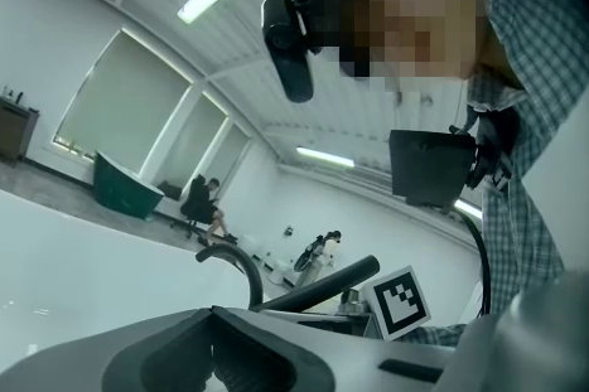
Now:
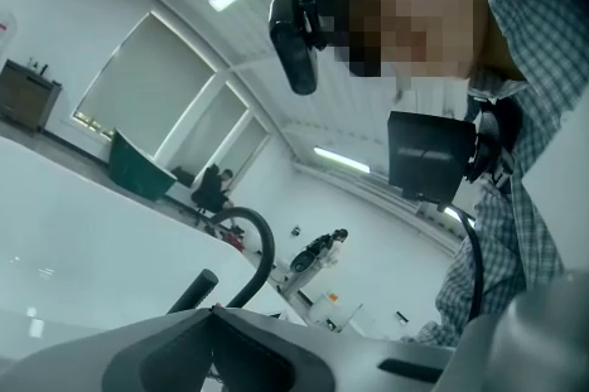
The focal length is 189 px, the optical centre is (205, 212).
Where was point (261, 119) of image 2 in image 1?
[242, 125]
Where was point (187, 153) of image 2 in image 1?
[171, 166]
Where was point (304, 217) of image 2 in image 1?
[295, 216]
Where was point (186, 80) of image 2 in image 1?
[162, 93]
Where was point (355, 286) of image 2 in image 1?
hidden
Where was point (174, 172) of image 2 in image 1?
[161, 187]
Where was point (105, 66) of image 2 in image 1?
[80, 87]
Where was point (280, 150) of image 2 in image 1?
[263, 154]
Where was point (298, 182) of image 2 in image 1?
[284, 182]
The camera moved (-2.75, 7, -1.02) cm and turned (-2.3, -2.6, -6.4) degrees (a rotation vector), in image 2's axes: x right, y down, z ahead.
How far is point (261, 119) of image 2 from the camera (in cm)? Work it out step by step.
Match in image 1: (242, 125)
Lens distortion: too large to triangulate
Estimated depth ≈ 393.7 cm
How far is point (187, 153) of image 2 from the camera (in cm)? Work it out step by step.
Match in image 1: (171, 166)
Lens distortion: small
Without the rotation = (171, 166) rotated by (2.3, 2.6, 6.4) degrees = (185, 155)
Parallax in x = 185 − 187 = -2 px, too small to triangulate
Estimated depth ≈ 372.4 cm
